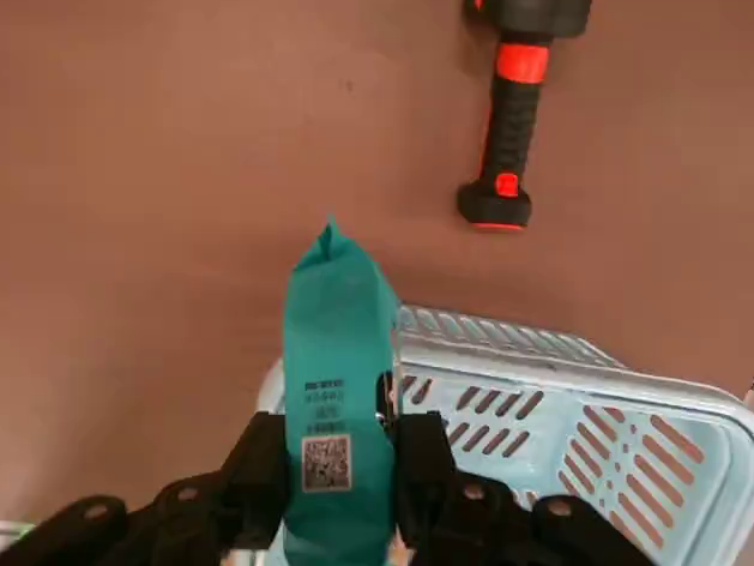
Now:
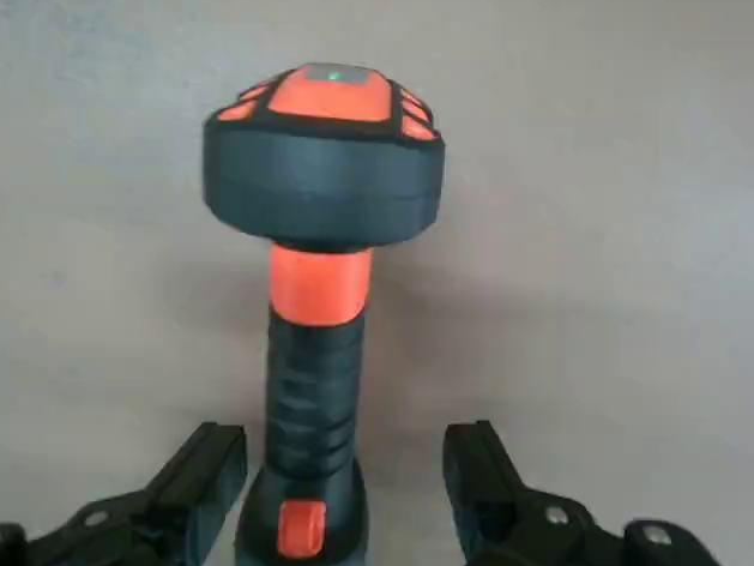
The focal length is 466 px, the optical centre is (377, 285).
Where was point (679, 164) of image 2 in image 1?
[691, 16]
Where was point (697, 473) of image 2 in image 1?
[684, 207]
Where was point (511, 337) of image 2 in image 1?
[587, 121]
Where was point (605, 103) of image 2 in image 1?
out of view
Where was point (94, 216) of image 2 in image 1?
[367, 46]
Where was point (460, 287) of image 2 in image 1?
[562, 90]
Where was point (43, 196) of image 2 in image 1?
[341, 34]
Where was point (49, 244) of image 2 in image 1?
[342, 62]
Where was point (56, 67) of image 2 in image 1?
out of view
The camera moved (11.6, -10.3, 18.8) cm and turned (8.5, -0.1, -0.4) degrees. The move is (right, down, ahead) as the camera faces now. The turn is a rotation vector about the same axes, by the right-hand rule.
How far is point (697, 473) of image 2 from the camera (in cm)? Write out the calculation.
Match in image 1: (684, 207)
Lens distortion: small
Without the rotation = (684, 207) rotated by (-8.5, 0.1, 0.4) degrees = (681, 279)
Parallax in y = 279 - 473 = -194 px
Pixels from centre = 279 - 285 = -6 px
Depth = (focal length * move down - pixels from centre * move ahead) / parallax = (466 * (-10.3) - (-6) * 18.8) / (-194) = (-4799.8 - (-112.8)) / (-194) = -4687 / (-194) = 24.2 cm
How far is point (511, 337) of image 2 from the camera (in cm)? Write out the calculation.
Match in image 1: (587, 121)
Lens distortion: small
Without the rotation = (587, 121) rotated by (-8.5, 0.1, 0.4) degrees = (581, 197)
Parallax in y = 197 - 337 = -140 px
Pixels from centre = 197 - 285 = -88 px
Depth = (focal length * move down - pixels from centre * move ahead) / parallax = (466 * (-10.3) - (-88) * 18.8) / (-140) = (-4799.8 - (-1654.4)) / (-140) = -3145.4 / (-140) = 22.5 cm
